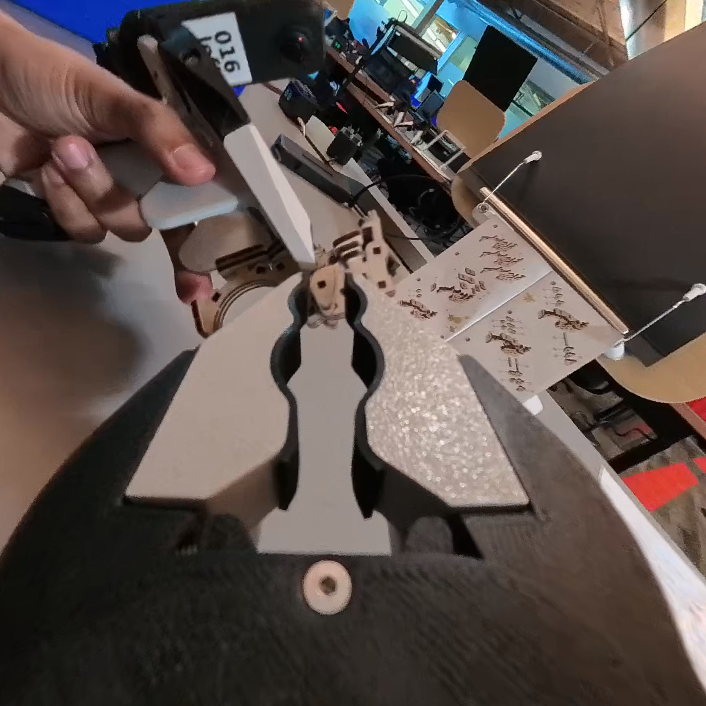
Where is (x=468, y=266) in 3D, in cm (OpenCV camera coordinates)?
(12.4, -9.8, 43.8)

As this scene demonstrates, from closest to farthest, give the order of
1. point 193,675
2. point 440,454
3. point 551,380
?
point 193,675, point 440,454, point 551,380

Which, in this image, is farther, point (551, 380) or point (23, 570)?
point (551, 380)

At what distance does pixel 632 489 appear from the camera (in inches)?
109.98

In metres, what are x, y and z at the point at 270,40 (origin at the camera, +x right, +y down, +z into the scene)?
(-0.048, -0.180, 0.209)

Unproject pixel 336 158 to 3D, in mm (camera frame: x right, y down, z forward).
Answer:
(-33, -382, 741)

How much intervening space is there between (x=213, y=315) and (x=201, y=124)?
83mm

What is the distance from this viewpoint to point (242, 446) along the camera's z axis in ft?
0.240

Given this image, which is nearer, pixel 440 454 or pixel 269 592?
pixel 269 592

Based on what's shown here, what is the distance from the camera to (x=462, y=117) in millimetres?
1839

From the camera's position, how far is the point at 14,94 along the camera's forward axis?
0.501 feet

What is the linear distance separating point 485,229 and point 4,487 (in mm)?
444

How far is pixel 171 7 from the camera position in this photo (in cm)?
19.2

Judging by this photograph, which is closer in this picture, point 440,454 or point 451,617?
point 451,617

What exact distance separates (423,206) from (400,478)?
6.737ft

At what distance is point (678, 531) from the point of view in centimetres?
319.5

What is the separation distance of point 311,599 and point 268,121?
734 millimetres

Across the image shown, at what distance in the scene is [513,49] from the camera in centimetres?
159.9

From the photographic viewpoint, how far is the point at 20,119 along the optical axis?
0.163 m

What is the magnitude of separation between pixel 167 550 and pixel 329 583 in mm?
24

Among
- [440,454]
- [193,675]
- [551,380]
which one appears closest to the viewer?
[193,675]

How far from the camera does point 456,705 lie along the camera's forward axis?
4.6 centimetres

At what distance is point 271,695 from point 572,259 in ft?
1.521
